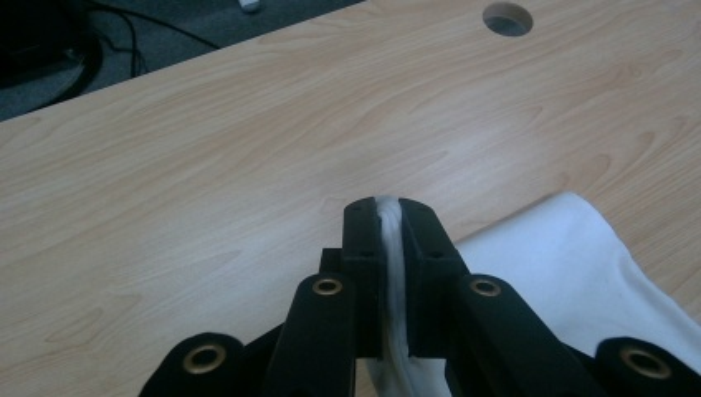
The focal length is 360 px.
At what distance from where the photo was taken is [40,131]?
0.30 meters

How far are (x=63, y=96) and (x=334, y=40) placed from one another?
1.31m

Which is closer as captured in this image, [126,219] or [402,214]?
[402,214]

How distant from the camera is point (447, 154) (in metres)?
0.29

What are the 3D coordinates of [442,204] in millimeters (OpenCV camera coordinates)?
(71, 5, 271)

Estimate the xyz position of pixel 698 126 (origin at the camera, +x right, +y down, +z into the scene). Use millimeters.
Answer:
(295, -61, 300)

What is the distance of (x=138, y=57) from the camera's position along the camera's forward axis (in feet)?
4.25

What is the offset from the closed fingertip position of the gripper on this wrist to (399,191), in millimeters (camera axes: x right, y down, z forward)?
(28, -12, 163)

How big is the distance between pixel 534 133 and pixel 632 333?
160mm

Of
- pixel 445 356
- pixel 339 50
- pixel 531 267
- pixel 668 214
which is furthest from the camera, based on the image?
pixel 339 50

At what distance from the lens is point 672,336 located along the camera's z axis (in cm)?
22.0

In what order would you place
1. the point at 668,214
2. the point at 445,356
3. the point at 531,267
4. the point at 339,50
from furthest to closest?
the point at 339,50, the point at 668,214, the point at 531,267, the point at 445,356

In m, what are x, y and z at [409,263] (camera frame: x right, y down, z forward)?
(0.014, 0.015, 0.084)

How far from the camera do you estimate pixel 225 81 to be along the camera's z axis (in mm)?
323

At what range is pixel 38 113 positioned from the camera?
30.9cm

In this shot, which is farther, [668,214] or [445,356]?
[668,214]

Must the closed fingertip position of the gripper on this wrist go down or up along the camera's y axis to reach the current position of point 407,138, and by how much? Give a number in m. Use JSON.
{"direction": "up", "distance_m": 0.056}

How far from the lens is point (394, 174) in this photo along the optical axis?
0.28m

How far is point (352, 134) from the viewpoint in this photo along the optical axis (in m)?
0.30

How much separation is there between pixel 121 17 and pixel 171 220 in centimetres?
152.5

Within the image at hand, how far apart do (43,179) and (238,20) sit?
50.66 inches

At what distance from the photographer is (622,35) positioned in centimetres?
34.5

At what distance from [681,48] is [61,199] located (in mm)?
559

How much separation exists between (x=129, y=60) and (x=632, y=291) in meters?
1.55

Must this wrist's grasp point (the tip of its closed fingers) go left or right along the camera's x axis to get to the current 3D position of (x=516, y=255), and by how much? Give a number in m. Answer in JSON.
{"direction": "right", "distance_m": 0.106}

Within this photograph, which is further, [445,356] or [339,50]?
[339,50]

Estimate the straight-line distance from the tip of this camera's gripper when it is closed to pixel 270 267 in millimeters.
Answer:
160
